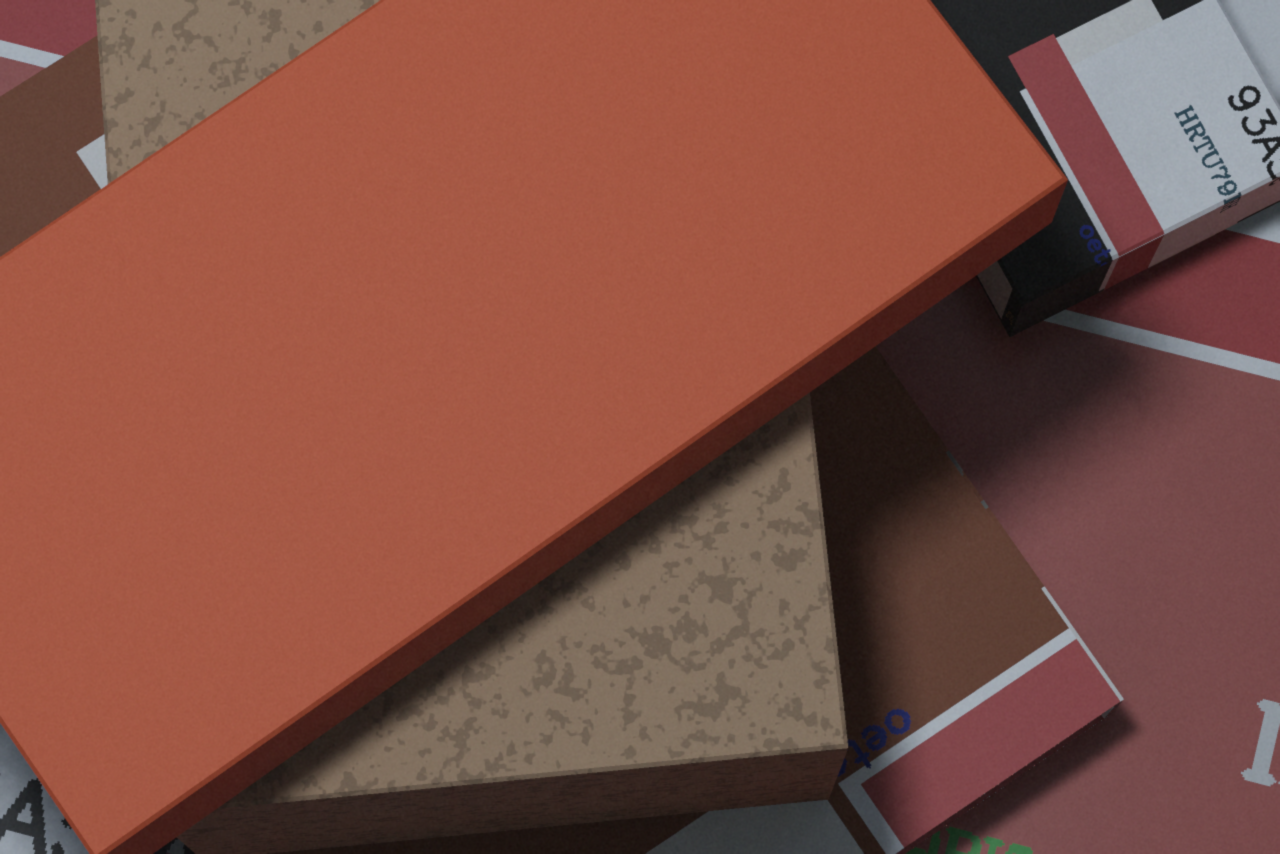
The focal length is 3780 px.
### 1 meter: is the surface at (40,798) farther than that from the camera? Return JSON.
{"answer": false}

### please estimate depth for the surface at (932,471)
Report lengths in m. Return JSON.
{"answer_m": 0.804}

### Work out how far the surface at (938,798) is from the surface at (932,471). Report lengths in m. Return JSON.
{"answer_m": 0.070}

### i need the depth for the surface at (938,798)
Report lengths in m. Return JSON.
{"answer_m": 0.789}

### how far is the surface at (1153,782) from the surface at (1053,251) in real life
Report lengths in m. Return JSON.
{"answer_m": 0.116}

